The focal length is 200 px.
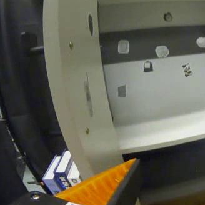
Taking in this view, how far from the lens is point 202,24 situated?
0.607 m

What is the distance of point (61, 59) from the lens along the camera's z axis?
6.50 inches

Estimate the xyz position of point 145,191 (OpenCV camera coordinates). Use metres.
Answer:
(0.100, 0.307, 0.547)

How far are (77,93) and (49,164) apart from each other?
74.9 cm

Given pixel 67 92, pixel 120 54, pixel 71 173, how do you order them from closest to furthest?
1. pixel 67 92
2. pixel 71 173
3. pixel 120 54

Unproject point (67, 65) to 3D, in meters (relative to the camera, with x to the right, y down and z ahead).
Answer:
(-0.034, -0.036, 0.181)

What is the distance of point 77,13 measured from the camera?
0.221m

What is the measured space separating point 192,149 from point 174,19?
0.564m

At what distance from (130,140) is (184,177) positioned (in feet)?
0.784

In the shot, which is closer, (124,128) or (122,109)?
(124,128)

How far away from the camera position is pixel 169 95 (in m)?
0.684

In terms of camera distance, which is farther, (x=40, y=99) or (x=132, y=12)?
(x=40, y=99)

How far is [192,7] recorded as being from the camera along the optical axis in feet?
1.951

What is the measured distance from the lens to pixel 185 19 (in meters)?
0.610

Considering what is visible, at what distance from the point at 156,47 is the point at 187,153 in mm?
458

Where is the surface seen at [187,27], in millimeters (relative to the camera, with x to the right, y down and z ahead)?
(287, -307, 616)

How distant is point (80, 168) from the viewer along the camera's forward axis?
0.654 ft

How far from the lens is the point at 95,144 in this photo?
9.52 inches

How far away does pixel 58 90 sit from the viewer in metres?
0.171

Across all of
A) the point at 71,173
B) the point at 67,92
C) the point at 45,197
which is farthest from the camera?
the point at 71,173

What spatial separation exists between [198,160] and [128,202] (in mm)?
600

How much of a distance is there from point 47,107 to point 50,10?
2.275 ft

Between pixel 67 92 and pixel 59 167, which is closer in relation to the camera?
pixel 67 92
